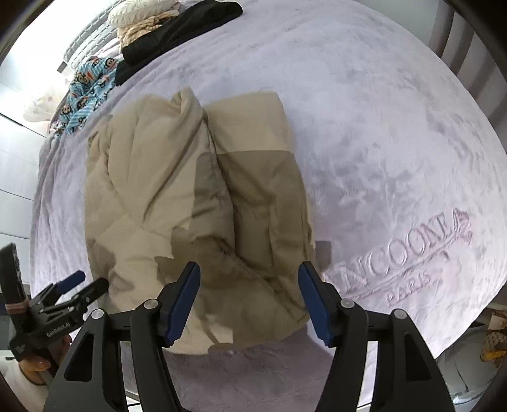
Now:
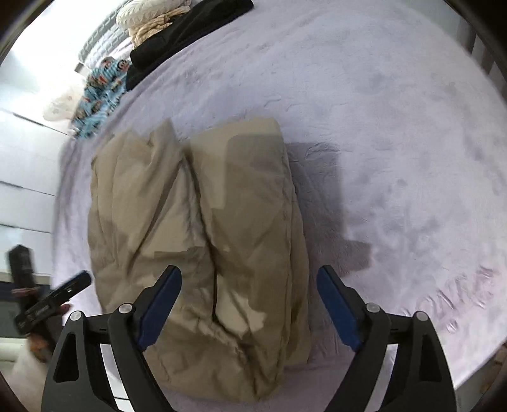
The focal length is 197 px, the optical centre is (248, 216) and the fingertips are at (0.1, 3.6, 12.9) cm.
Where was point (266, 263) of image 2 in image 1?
[284, 188]
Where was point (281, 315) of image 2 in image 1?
[301, 236]
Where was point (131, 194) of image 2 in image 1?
[157, 139]
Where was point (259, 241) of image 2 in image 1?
[276, 170]
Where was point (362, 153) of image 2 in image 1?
[343, 125]
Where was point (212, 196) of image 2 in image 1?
[231, 145]
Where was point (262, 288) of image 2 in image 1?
[283, 211]
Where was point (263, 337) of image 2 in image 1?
[286, 262]
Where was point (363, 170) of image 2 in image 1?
[345, 136]
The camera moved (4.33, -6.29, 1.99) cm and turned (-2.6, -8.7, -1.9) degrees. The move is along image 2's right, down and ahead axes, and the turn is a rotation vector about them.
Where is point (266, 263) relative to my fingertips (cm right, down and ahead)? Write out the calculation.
Match in image 1: (284, 188)
Lens distortion: small
Without the rotation = (284, 188) rotated by (2.6, 8.7, 1.9) degrees = (318, 179)
Disparity in y = 179 - 263 = -84 px
Pixels from centre = 179 - 216 = -37 px
Depth = (focal length * move down - pixels from centre * move ahead) / disparity = (197 * (-6.29) - (-37) * 1.99) / (-84) = (-1239.13 - (-73.63)) / (-84) = -1165.5 / (-84) = 13.9 cm
Right of the camera = (x - centre x) * depth / focal length = (266 - 248) * 13.9 / 197 = 1.3 cm
Down from the camera = (y - centre y) * depth / focal length = (263 - 216) * 13.9 / 197 = 3.3 cm
Offset = (right, down, depth) - fingertips = (1.3, 3.3, 13.9) - (0.1, 3.6, 12.9) = (1.2, -0.3, 1.0) cm
Between the fingers? maybe
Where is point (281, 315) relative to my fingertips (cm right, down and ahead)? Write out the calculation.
Match in image 1: (301, 236)
Lens distortion: too large to triangulate
Depth by eye ≈ 13.1 cm
Right of the camera ≈ 2.5 cm
Down from the camera ≈ 7.4 cm
Offset = (right, down, depth) - fingertips = (2.5, 7.4, 13.1) - (0.1, 3.6, 12.9) = (2.4, 3.8, 0.2) cm
Between the fingers? no
